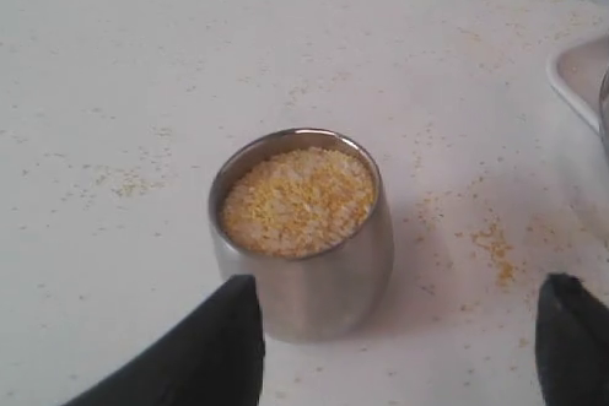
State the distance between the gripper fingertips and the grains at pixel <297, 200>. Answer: 12.4 cm
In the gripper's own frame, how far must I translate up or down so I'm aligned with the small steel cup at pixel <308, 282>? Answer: down: 5.1 cm
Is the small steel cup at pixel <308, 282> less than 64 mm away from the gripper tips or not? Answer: no
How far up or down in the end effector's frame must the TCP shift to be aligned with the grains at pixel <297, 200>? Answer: down: 2.7 cm
